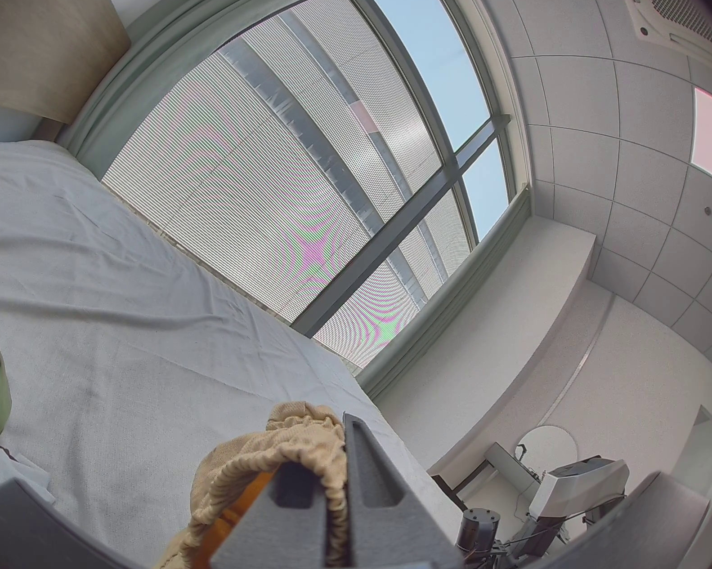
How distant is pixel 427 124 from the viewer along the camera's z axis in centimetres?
142.3

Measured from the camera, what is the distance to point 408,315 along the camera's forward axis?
1975 mm

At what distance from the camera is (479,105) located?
1.66 meters

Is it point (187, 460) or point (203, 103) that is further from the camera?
point (203, 103)

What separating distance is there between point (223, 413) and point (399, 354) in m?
1.64

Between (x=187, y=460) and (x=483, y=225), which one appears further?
(x=483, y=225)

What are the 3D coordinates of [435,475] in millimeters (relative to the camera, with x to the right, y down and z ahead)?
(783, 1755, 1719)

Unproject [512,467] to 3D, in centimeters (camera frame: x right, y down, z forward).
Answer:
(133.1, 145.9, 138.6)

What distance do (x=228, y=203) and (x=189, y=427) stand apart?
1002mm

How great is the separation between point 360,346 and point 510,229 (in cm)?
190.3

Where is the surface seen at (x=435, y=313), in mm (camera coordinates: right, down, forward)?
(670, 241, 1909)

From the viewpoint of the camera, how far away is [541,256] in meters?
2.04

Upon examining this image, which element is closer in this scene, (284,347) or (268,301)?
(284,347)

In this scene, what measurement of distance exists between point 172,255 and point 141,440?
0.73 m

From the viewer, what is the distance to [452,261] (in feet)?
6.71

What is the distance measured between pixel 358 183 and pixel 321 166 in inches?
10.36

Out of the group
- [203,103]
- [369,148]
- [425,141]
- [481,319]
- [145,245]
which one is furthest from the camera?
[481,319]

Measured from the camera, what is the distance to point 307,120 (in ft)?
3.36

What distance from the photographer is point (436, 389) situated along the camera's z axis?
182.8 cm

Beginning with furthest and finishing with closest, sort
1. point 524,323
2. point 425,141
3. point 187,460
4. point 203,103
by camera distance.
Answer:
point 524,323, point 425,141, point 203,103, point 187,460

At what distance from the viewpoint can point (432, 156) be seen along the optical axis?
1.58 meters

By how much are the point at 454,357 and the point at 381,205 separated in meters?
1.42

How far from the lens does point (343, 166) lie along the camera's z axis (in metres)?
1.25
